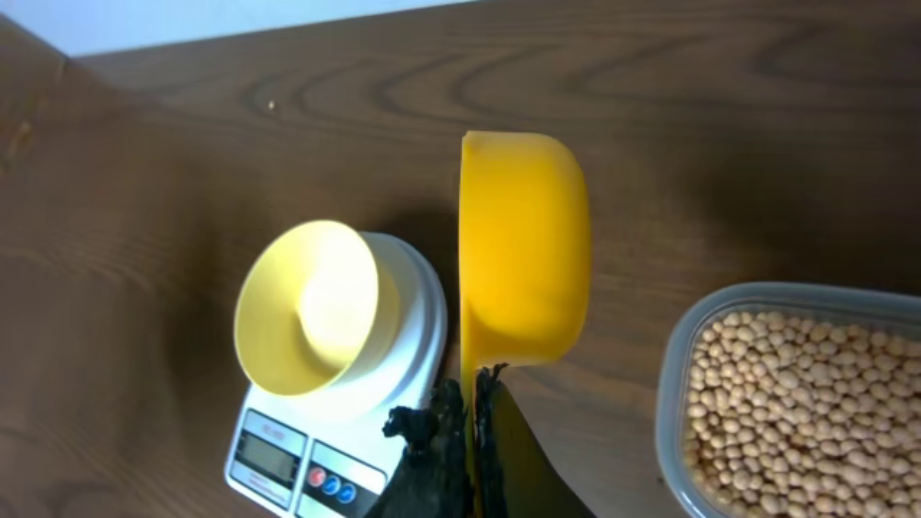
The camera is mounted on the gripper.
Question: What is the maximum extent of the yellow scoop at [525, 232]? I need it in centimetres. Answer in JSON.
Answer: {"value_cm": 5.2}

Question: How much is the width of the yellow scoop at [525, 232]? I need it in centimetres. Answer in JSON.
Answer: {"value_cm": 2.8}

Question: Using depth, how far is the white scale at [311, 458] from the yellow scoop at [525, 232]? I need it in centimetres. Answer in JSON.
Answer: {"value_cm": 30.8}

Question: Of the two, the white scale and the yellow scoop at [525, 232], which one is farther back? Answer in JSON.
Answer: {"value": "white scale"}

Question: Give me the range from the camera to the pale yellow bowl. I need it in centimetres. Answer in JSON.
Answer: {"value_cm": 34.5}

